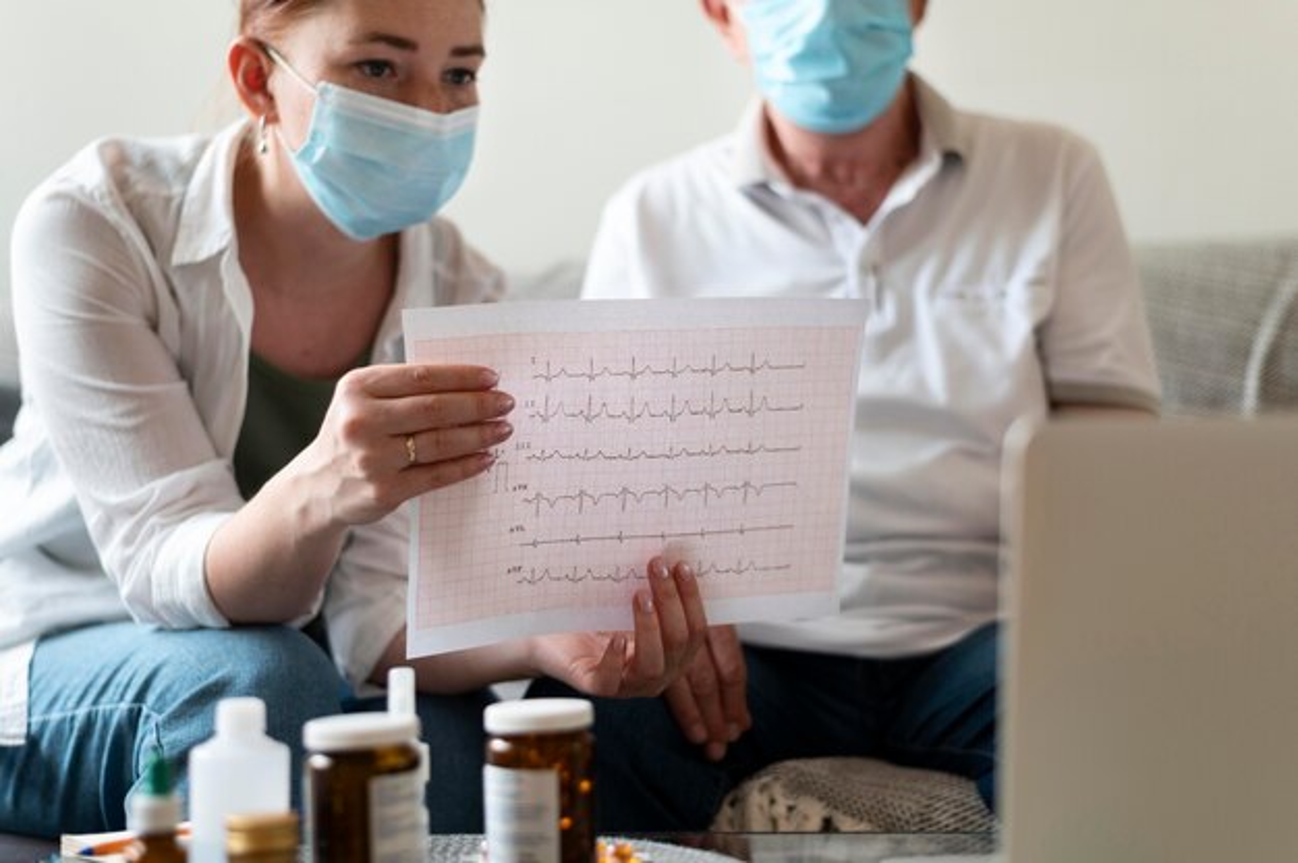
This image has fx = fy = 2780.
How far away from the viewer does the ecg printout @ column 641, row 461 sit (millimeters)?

Looks like 1752 millimeters.

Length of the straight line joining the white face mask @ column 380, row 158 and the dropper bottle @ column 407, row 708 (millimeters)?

About 588 millimeters, straight-line.

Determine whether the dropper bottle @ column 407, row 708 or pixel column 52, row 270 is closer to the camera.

The dropper bottle @ column 407, row 708 is closer to the camera.

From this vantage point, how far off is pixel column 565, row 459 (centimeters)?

Pixel column 565, row 459 sits about 173.6 centimeters away.

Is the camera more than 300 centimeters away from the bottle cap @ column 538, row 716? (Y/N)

N

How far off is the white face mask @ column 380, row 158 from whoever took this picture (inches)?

Its depth is about 79.5 inches.

